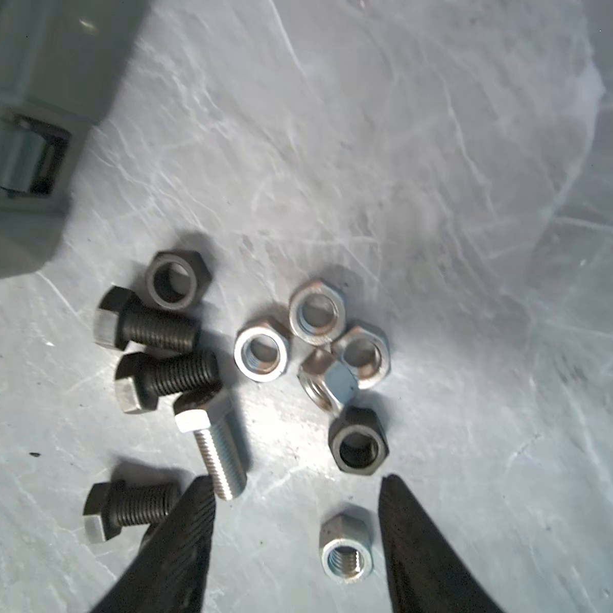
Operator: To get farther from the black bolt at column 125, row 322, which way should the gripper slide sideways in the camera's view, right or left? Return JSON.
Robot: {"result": "right"}
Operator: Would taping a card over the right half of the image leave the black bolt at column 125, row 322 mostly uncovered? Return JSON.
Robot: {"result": "yes"}
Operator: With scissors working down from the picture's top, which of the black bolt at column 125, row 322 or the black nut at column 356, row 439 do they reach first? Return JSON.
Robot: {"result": "the black bolt"}
